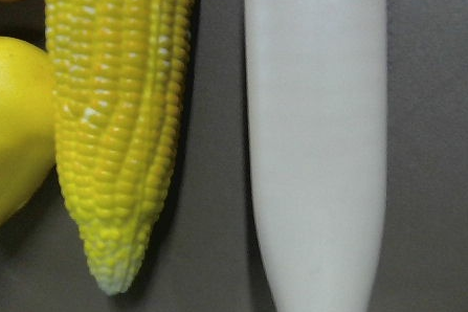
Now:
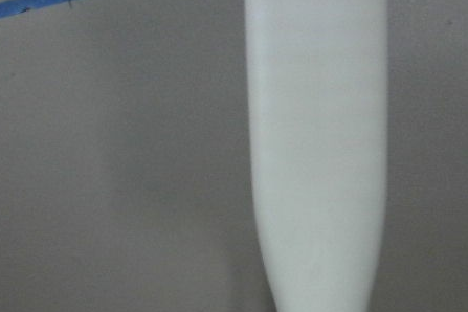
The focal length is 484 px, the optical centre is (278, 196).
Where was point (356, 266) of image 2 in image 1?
moved
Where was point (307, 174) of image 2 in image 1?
moved
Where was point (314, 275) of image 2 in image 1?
moved
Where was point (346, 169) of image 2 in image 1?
moved
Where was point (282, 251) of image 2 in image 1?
moved
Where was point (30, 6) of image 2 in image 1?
out of view
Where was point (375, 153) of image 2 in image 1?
moved
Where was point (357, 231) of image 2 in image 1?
moved
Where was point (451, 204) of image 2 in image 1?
out of view
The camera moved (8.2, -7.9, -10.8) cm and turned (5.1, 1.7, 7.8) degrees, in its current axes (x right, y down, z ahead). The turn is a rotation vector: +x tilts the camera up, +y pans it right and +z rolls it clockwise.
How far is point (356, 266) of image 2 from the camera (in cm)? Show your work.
Same point in image 1: it moved, so can't triangulate
Estimated depth ≈ 11.3 cm
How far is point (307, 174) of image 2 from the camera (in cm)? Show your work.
Same point in image 1: it moved, so can't triangulate
Estimated depth ≈ 11.0 cm
